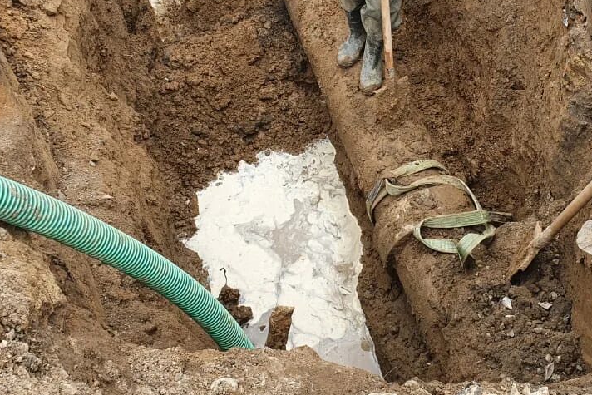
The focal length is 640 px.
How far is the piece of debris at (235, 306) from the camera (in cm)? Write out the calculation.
Edges: (222, 287), (251, 320)
True size: about 26.2 cm
Apparent size = sqrt((251 - 222)^2 + (320 - 287)^2) = 44 px
Depth = focal length * true size / apparent size = 640 * 26.2 / 44 = 381.1 cm
